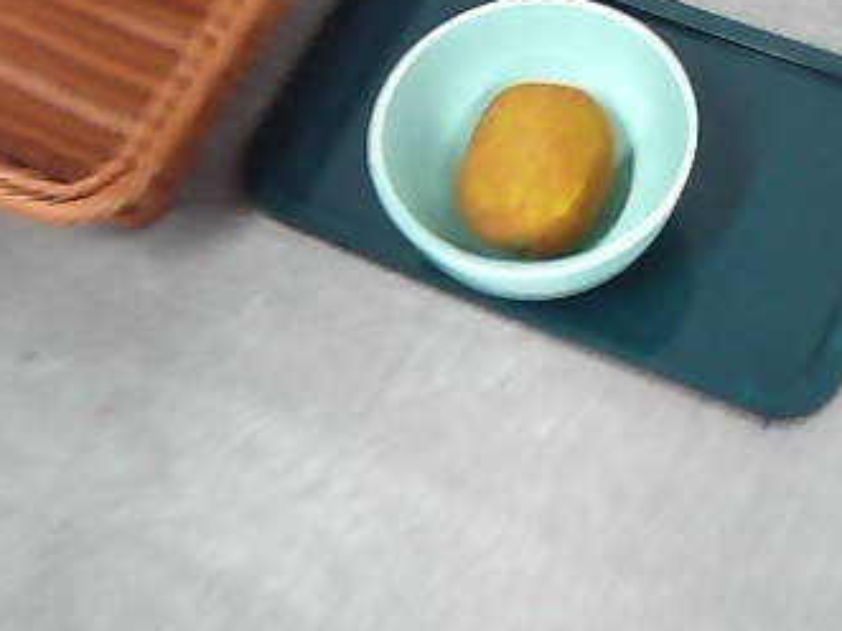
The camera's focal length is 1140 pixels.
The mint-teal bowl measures five inches across.
